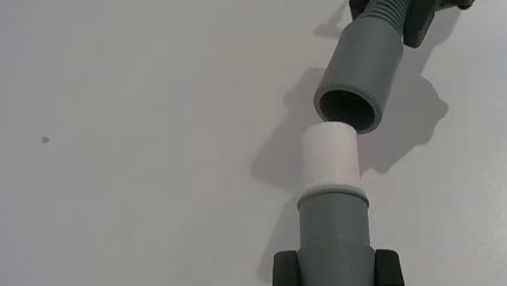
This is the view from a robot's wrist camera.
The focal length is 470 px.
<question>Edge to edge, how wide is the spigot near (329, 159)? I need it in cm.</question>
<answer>1.9 cm</answer>
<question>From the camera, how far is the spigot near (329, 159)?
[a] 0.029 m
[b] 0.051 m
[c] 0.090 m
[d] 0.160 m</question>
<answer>d</answer>
